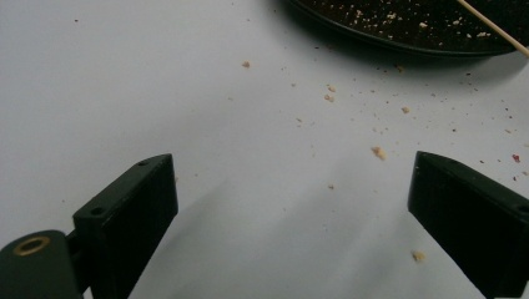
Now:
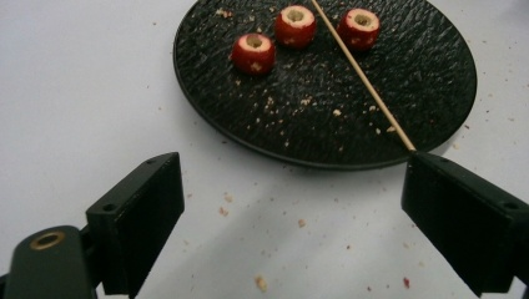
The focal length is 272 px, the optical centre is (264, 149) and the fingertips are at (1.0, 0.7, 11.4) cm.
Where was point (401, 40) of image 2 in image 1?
out of view
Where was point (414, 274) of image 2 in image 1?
[521, 153]
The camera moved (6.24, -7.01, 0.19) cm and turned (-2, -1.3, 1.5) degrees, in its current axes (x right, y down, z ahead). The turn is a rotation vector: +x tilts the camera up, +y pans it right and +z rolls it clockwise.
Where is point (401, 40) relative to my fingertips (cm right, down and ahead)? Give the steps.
In image 1: out of view, so can't triangulate
Depth ≈ 21.0 cm
Right of the camera ≈ 10.6 cm
Down from the camera ≈ -8.6 cm
Offset = (right, down, depth) - fingertips = (10.6, -8.6, 21.0) - (1.0, 0.7, 11.4) = (9.6, -9.3, 9.6) cm
Would closing now pinch that exact spot? no
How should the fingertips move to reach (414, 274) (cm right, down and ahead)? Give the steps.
In image 1: (521, 153)
Lens distortion: small
Without the rotation = (521, 153) rotated by (2, 1.3, -1.5) degrees = (533, 137)
Shift in y = 137 - 274 = -137 px
Pixels from centre = 137 - 149 = -12 px
Depth = (focal length * move down - pixels from centre * move ahead) / shift = (272 * (-7.01) - (-12) * 0.19) / (-137) = (-1906.72 - (-2.28)) / (-137) = -1904.44 / (-137) = 13.9 cm
Right of the camera ≈ 7.8 cm
Down from the camera ≈ 6.5 cm
Offset = (right, down, depth) - fingertips = (7.8, 6.5, 13.9) - (1.0, 0.7, 11.4) = (6.8, 5.8, 2.5) cm
Would closing now pinch that exact spot? no
